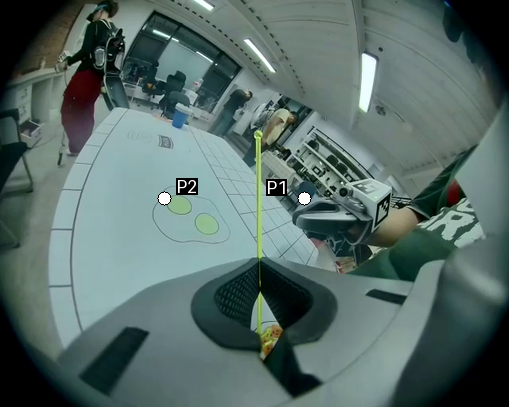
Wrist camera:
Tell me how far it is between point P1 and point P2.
292 centimetres.
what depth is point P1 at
279 centimetres.
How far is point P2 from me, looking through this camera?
20 centimetres.
